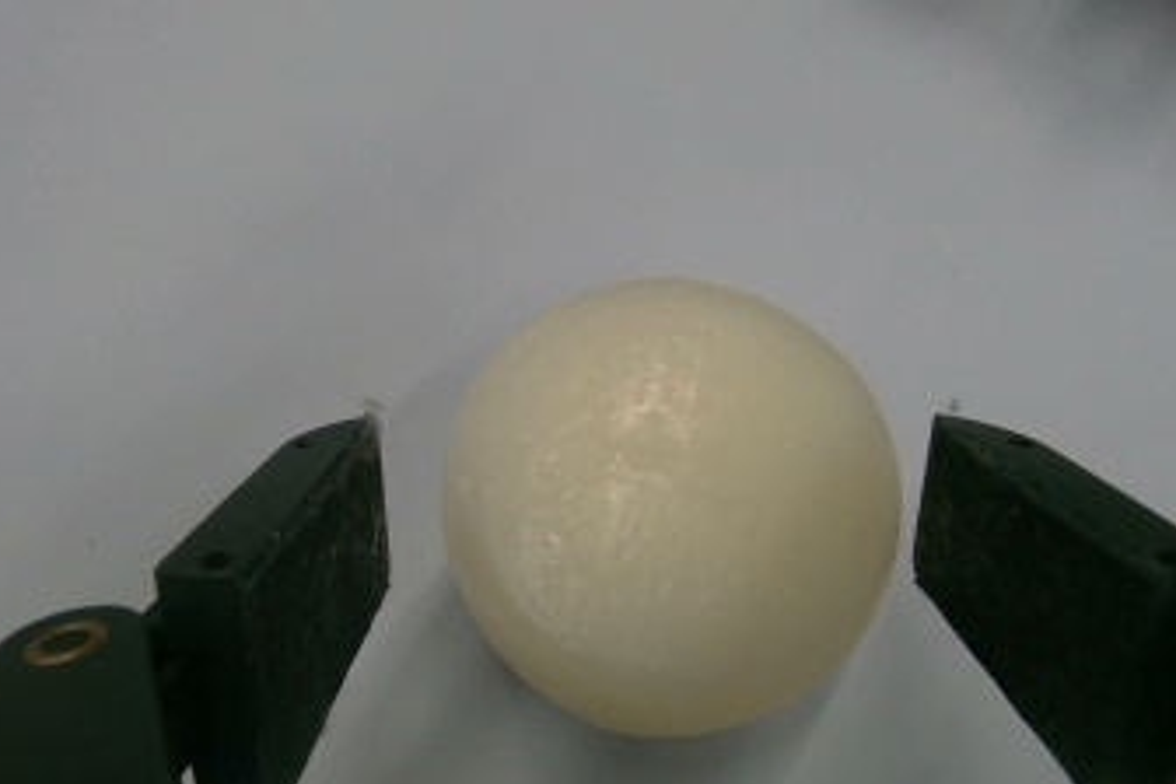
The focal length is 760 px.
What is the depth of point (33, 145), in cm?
17.0
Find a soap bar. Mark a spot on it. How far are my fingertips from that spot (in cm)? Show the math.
Where the fingertips would meet: at (639, 470), depth ≈ 11.4 cm
Soap bar: at (670, 502), depth ≈ 9.9 cm
Ahead = object depth - fingertip depth = 9.9 - 11.4 = -1.5 cm
Right of the fingertips ≈ 0.3 cm
Down from the fingertips ≈ 0.3 cm
Straight-line distance = sqrt(ahead^2 + right^2 + down^2) = sqrt((-1.5)^2 + 0.3^2 + 0.3^2) = 1.6 cm
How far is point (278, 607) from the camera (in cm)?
7.0
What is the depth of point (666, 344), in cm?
10.9
